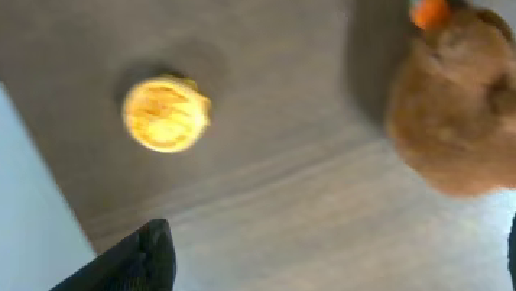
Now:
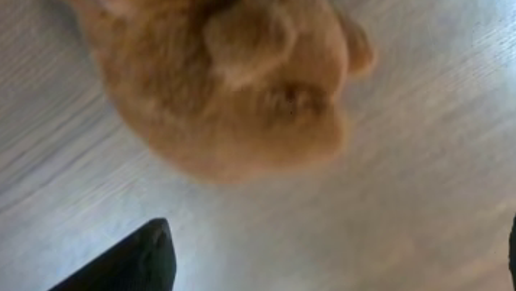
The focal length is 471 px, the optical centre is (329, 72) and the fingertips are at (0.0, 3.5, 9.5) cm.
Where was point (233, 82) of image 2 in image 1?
[509, 128]
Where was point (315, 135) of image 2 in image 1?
out of view
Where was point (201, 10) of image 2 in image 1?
[492, 86]
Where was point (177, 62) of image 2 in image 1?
[476, 112]
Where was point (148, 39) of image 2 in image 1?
[461, 96]
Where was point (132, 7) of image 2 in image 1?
[461, 77]
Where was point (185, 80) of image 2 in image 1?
[478, 122]
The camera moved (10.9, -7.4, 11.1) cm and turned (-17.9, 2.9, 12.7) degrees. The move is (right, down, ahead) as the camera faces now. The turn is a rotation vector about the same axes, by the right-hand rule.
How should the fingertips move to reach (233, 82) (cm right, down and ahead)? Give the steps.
Match in image 1: (509, 128)
Lens distortion: small
Corrected for the turn = (509, 128) rotated by (17.9, -2.9, -12.7) degrees = (478, -58)
Parallax in x = 478 - 233 = 245 px
Pixels from centre = 478 - 329 = 149 px
Depth = (focal length * move right - pixels from centre * move ahead) / parallax = (471 * 10.9 - 149 * 11.1) / 245 = (5133.9 - 1653.9) / 245 = 3480 / 245 = 14.2 cm
Right of the camera = (x - centre x) * depth / focal length = (233 - 329) * 14.2 / 471 = -2.9 cm
Down from the camera = (y - centre y) * depth / focal length = (82 - 72) * 14.2 / 471 = 0.3 cm
From the fingertips = (right, down, depth) - fingertips = (-2.9, 0.3, 14.2) - (0.0, 3.5, 9.5) = (-2.9, -3.2, 4.7) cm
Would closing now pinch that exact spot? no
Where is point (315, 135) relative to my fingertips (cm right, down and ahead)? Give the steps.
Match in image 1: out of view, so can't triangulate
Depth by eye ~ 16.2 cm
Right of the camera = (x - centre x) * depth / focal length = (315 - 329) * 16.2 / 471 = -0.5 cm
Down from the camera = (y - centre y) * depth / focal length = (135 - 72) * 16.2 / 471 = 2.2 cm
From the fingertips = (right, down, depth) - fingertips = (-0.5, 2.2, 16.2) - (0.0, 3.5, 9.5) = (-0.5, -1.3, 6.7) cm
Would closing now pinch that exact spot? no
